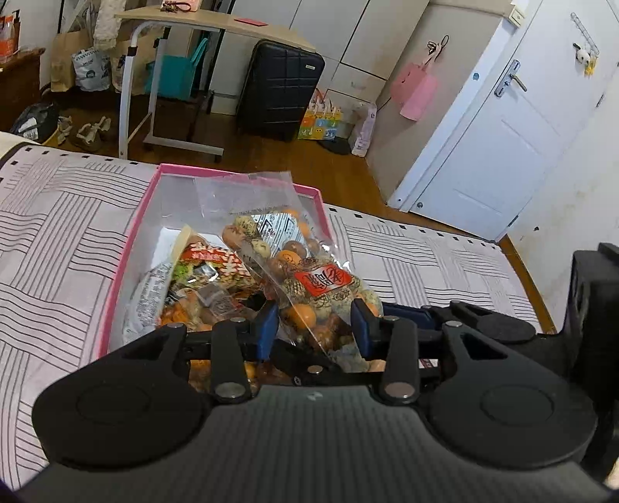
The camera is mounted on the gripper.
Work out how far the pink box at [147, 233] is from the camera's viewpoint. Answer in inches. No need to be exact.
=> 12 inches, roughly.
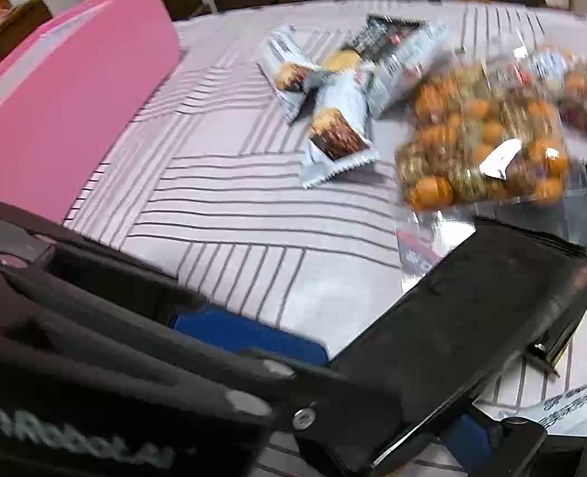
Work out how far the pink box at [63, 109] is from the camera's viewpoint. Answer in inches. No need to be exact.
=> 11 inches, roughly.
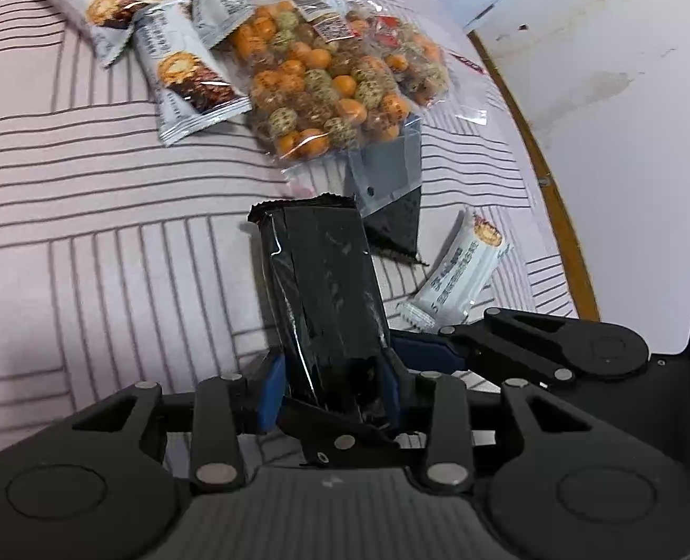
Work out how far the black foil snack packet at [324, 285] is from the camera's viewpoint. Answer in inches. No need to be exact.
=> 6 inches, roughly.
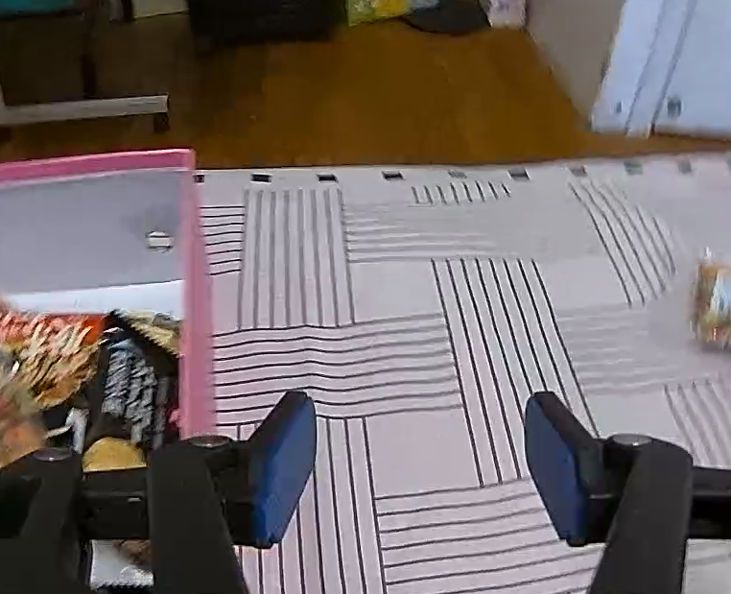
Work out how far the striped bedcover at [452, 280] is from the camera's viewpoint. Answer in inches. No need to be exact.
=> 20 inches, roughly.
